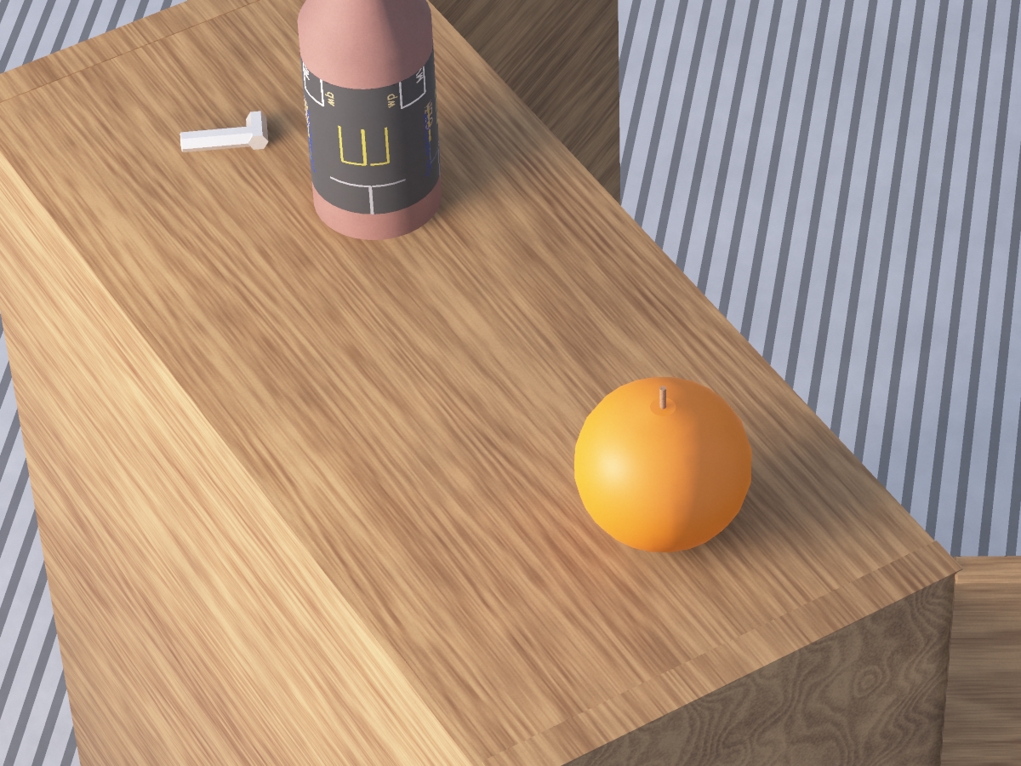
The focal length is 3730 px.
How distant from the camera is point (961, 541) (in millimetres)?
2440

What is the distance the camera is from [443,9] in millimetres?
1827

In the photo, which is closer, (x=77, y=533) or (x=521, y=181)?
(x=521, y=181)

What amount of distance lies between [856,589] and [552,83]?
1.945ft

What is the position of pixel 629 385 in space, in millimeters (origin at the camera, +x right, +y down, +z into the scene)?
(46, 1, 1445)

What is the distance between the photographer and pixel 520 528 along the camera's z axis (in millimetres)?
1472

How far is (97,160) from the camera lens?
163.4 centimetres

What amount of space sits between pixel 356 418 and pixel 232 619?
0.448ft

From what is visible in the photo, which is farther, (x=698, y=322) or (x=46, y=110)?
(x=46, y=110)

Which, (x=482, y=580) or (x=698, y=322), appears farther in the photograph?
(x=698, y=322)

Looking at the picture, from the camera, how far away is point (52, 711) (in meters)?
2.361

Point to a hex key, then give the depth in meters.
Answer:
(229, 136), 1.632 meters

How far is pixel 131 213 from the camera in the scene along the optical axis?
160.9cm

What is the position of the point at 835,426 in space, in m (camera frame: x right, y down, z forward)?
(0.219, 0.030, 2.517)

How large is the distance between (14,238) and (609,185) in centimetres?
50.4

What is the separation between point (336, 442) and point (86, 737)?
0.498m

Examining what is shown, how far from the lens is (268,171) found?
5.333ft

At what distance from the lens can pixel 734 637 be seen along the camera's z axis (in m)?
1.429
